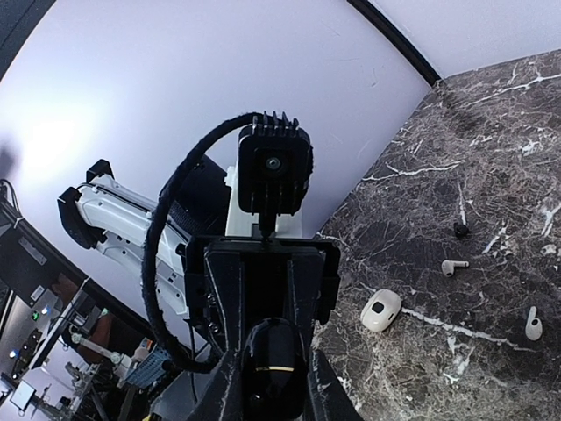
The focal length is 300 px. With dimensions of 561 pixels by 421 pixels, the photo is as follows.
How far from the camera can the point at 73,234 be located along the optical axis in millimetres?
397

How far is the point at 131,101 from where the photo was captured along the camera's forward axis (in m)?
0.610

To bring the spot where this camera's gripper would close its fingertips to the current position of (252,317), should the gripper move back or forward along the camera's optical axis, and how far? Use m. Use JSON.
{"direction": "forward", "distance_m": 0.096}

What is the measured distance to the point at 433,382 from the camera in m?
0.219

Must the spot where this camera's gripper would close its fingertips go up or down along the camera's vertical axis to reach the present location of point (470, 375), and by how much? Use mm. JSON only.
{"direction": "down", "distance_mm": 90}

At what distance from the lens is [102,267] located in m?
0.671

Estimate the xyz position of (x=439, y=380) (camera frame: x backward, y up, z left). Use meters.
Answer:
(-0.216, -0.154, -0.153)

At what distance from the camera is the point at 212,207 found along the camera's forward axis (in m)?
0.248

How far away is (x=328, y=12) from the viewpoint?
0.644m

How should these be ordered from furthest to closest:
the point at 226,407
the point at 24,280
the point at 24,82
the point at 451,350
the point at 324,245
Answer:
the point at 24,280 → the point at 24,82 → the point at 451,350 → the point at 324,245 → the point at 226,407

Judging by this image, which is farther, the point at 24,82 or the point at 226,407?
the point at 24,82

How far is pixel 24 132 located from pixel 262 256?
2.534 feet

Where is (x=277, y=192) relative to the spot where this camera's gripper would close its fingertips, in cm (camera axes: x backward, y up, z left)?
(-6.6, 6.2, -0.2)

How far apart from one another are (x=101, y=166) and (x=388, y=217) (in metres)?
0.454

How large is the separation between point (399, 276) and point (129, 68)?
691 millimetres

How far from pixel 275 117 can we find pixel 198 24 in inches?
24.75

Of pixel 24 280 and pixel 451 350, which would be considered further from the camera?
pixel 24 280

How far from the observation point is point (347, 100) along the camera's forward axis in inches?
27.16

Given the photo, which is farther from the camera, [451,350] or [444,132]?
[444,132]

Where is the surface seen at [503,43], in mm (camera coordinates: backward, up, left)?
(-415, 339, -468)

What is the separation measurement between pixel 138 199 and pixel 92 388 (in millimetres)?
3687

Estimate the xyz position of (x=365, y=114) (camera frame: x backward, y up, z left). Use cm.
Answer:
(-70.1, 24.2, -23.5)

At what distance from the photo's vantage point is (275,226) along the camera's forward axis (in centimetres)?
18.8

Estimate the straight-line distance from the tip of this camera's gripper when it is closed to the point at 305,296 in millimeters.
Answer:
58

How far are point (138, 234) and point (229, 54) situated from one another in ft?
1.618

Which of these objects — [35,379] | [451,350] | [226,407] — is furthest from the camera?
[35,379]

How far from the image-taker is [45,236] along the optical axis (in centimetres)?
62.6
